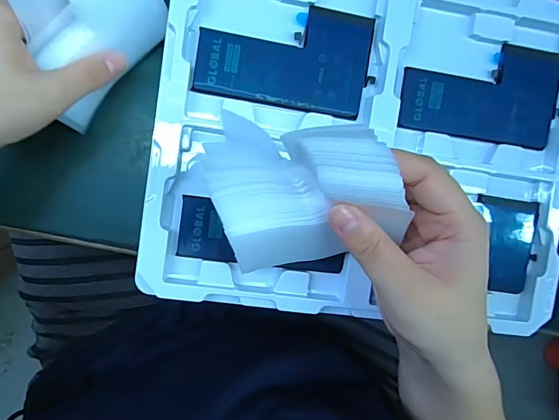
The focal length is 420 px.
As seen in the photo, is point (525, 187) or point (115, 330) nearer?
point (525, 187)

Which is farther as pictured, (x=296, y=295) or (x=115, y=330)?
(x=115, y=330)

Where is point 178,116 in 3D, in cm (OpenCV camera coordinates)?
(-6.2, -5.6, 24.9)

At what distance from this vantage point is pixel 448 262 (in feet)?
0.708

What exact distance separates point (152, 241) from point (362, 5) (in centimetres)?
20.1

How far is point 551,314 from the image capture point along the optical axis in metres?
0.299

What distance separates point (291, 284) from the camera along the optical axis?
0.273m

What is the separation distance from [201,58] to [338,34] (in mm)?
89

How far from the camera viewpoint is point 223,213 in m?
0.228

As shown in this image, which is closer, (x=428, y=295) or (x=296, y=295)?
(x=428, y=295)

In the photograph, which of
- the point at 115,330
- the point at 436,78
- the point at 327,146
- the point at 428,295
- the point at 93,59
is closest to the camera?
the point at 327,146

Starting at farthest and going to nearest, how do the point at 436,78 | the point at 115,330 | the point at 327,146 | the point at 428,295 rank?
the point at 115,330
the point at 436,78
the point at 428,295
the point at 327,146

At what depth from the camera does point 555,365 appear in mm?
1128

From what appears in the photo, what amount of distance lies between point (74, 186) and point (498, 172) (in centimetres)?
30.0

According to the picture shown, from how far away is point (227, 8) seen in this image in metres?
0.260

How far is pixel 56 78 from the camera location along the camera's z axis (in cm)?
22.8

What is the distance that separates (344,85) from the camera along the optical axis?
10.74 inches

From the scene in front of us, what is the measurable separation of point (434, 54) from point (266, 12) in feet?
0.373

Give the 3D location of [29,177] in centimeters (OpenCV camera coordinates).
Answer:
(-17.9, -2.4, 28.6)

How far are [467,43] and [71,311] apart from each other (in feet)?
1.314

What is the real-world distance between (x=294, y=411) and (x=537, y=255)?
0.653 ft

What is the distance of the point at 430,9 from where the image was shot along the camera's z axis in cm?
28.0

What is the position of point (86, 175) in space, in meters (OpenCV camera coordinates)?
(-0.141, -0.025, 0.296)
